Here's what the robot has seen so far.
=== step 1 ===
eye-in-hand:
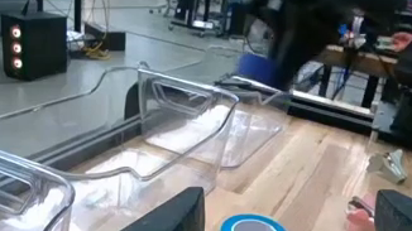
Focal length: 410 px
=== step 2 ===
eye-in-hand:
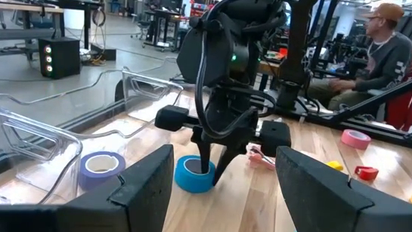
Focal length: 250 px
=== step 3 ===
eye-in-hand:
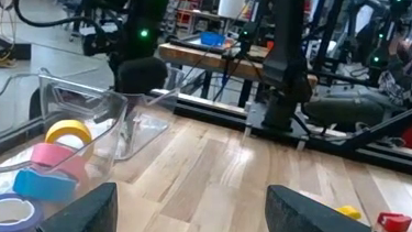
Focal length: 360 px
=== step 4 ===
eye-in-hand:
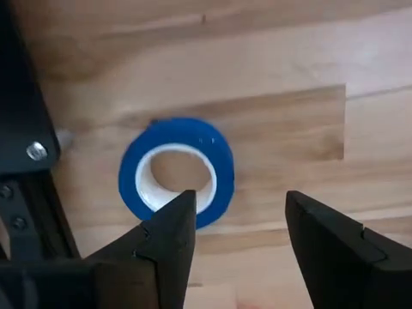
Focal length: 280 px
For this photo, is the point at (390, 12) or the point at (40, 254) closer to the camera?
Between the point at (390, 12) and the point at (40, 254), the one that comes first in depth is the point at (390, 12).

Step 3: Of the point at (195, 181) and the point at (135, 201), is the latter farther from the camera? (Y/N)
N

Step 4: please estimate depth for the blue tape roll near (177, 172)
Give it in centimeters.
The camera sees the blue tape roll near (177, 172) at a depth of 17.5 centimetres.

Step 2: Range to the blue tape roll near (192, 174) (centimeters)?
The range from the camera to the blue tape roll near (192, 174) is 34.9 centimetres.

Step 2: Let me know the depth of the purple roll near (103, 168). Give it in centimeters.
From the lens, the purple roll near (103, 168) is about 33.1 centimetres away.

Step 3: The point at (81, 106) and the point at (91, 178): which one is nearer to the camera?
Depth-wise, of the point at (81, 106) and the point at (91, 178), the nearer is the point at (91, 178).

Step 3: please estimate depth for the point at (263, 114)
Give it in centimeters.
From the lens, the point at (263, 114) is about 81.8 centimetres away.

